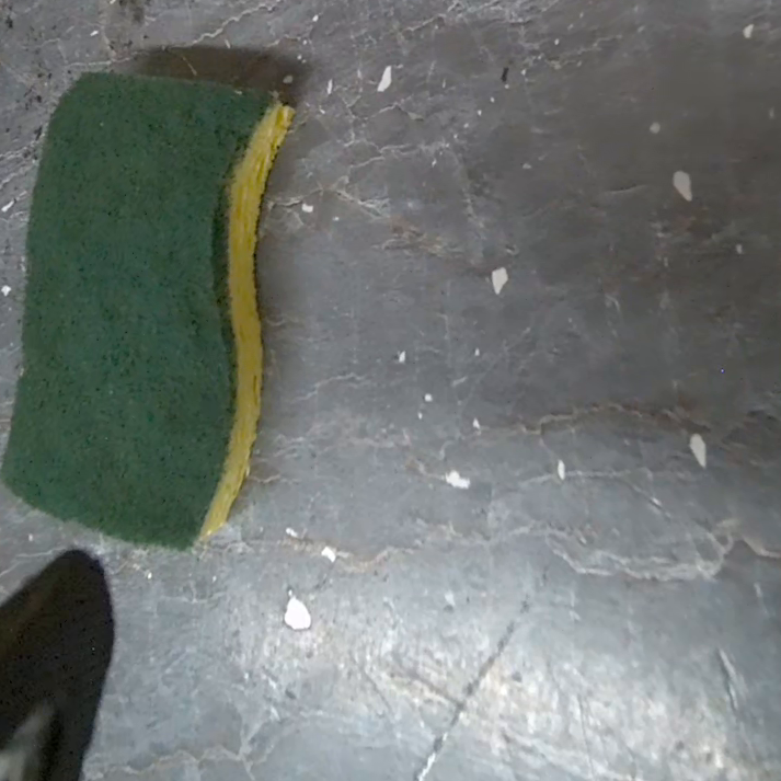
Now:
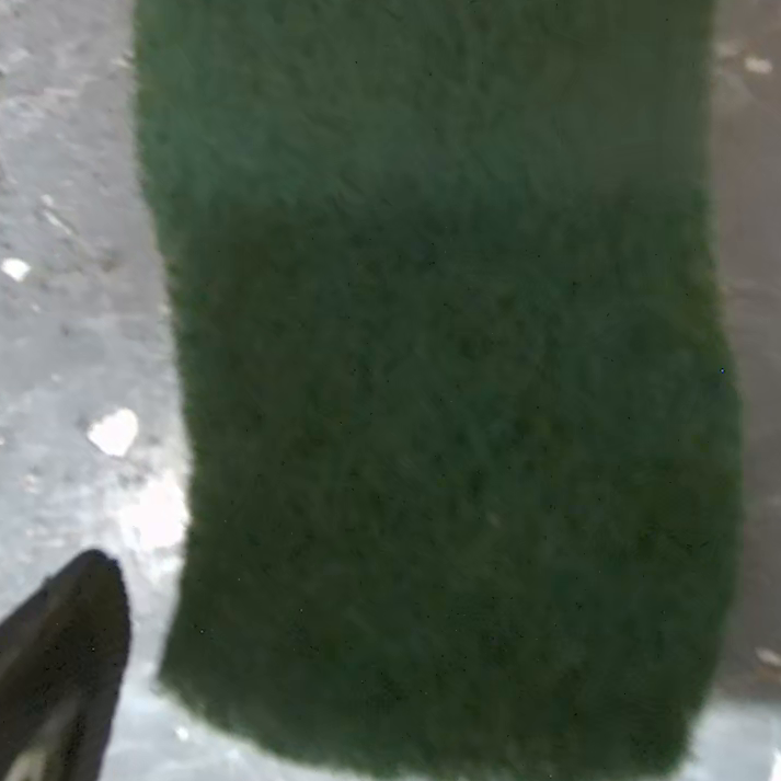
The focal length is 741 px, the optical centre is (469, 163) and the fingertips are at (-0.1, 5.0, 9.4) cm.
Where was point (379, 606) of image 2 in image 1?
[68, 432]
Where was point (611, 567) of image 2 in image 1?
[155, 426]
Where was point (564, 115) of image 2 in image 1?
[156, 220]
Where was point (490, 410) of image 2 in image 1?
[116, 344]
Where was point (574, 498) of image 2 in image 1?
[141, 389]
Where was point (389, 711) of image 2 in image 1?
[66, 483]
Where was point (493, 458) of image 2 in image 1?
[113, 365]
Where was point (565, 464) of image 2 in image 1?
[138, 372]
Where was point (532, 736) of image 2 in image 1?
[119, 506]
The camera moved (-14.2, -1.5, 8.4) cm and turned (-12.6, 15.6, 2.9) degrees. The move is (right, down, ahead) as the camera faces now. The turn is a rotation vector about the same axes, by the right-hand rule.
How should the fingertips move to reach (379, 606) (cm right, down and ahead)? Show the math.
Same point in image 1: (68, 432)
Lens distortion: small
Corrected for the turn = (68, 432) rotated by (12.6, -15.6, -2.9) degrees = (-193, 322)
Parallax in x = -193 - 379 = -572 px
Pixels from centre = -193 - 469 = -662 px
Depth = (focal length * move right - pixels from centre * move ahead) / parallax = (741 * (-14.2) - (-662) * 8.4) / (-572) = (-10522.2 - (-5560.8)) / (-572) = -4961.4 / (-572) = 8.7 cm
Right of the camera ~ -1.0 cm
Down from the camera ~ 4.8 cm
Offset = (right, down, depth) - fingertips = (-1.0, 4.8, 8.7) - (-0.1, 5.0, 9.4) = (-0.9, -0.2, -0.7) cm
Would the fingertips close on that exact spot? yes
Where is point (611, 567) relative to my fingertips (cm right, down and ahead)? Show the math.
Same point in image 1: (155, 426)
Lens distortion: small
Corrected for the turn = (155, 426) rotated by (12.6, -15.6, -2.9) degrees = (-80, 303)
Parallax in x = -80 - 611 = -691 px
Pixels from centre = -80 - 469 = -549 px
Depth = (focal length * move right - pixels from centre * move ahead) / parallax = (741 * (-14.2) - (-549) * 8.4) / (-691) = (-10522.2 - (-4611.6)) / (-691) = -5910.6 / (-691) = 8.6 cm
Right of the camera ~ 1.6 cm
Down from the camera ~ 4.4 cm
Offset = (right, down, depth) - fingertips = (1.6, 4.4, 8.6) - (-0.1, 5.0, 9.4) = (1.7, -0.6, -0.8) cm
Would the fingertips close on that exact spot? maybe
